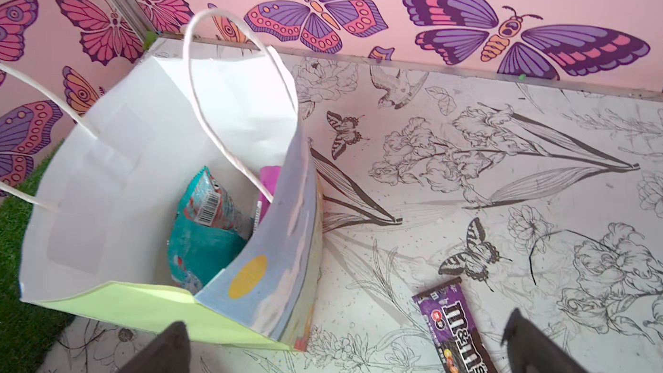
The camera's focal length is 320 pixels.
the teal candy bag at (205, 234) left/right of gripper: Left.
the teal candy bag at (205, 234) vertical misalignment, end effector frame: Down 13.6 centimetres.
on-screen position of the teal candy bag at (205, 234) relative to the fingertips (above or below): Above.
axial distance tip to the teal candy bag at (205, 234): 21.2 centimetres.
